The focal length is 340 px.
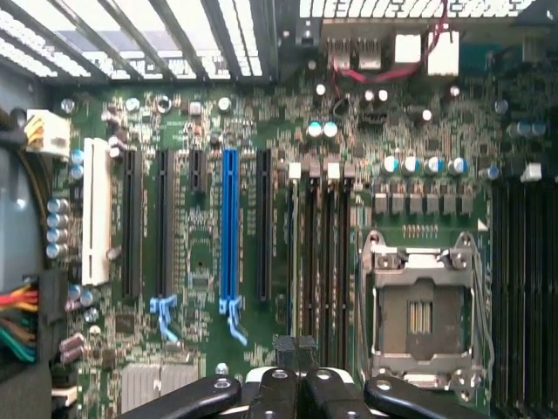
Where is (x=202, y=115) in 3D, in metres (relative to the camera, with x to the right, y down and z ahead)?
(-0.048, -0.062, 0.216)

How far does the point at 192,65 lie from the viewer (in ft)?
0.628

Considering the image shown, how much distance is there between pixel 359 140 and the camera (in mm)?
213

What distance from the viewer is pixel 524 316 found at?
207 millimetres

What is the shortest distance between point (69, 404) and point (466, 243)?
0.267 meters

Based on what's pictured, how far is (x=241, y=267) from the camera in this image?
8.42 inches

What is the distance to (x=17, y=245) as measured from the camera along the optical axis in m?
0.199

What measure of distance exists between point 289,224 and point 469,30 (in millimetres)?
147

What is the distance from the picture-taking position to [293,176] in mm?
194

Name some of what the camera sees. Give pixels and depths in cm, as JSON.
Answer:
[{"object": "processor socket", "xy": [418, 319], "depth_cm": 20.8}]

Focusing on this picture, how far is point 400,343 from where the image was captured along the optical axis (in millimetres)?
208

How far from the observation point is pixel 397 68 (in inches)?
7.58

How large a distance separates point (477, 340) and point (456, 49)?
0.170 metres

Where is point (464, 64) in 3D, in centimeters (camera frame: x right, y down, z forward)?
(11.4, -9.2, 20.8)

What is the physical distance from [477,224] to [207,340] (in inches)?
7.16
